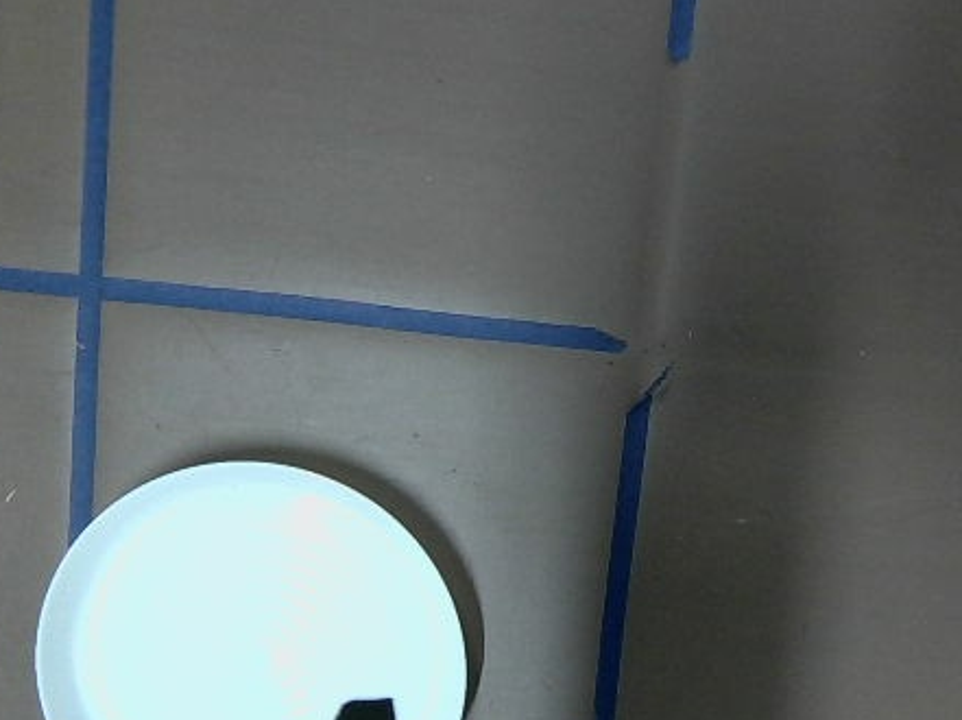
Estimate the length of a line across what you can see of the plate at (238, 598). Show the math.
True size ≈ 18.4 cm
Opposite edges: (37, 679), (457, 616)
Apparent size = √((457 - 37)² + (679 - 616)²) = 425 px
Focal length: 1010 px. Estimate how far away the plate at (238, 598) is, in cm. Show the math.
Distance from the camera = focal length · true size / apparent size = 1010 · 18.4 / 425 = 43.7 cm
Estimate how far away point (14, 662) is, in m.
0.450
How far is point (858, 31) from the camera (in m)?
0.419
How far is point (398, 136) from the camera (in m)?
0.423
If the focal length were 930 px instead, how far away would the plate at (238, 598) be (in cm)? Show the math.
Distance from the camera = focal length · true size / apparent size = 930 · 18.4 / 425 = 40.3 cm
